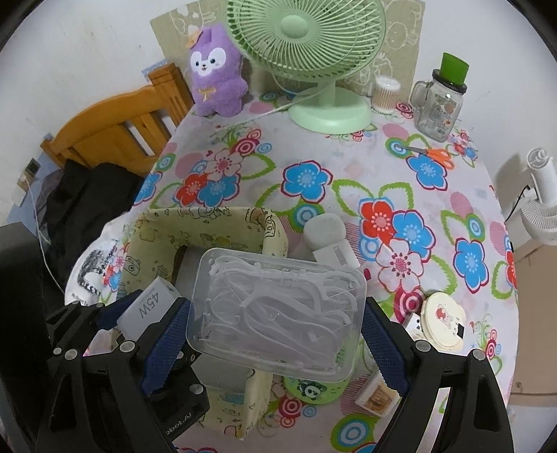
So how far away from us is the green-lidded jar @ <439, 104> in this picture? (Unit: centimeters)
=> About 28.2 centimeters.
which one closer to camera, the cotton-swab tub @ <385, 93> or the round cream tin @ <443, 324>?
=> The round cream tin.
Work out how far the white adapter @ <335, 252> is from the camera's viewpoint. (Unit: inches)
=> About 9.7 inches.
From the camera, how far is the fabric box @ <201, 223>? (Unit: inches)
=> About 8.6 inches.
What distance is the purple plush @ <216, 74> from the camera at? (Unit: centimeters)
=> About 36.5 centimeters.
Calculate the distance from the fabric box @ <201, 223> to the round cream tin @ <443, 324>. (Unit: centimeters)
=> About 29.5 centimeters.
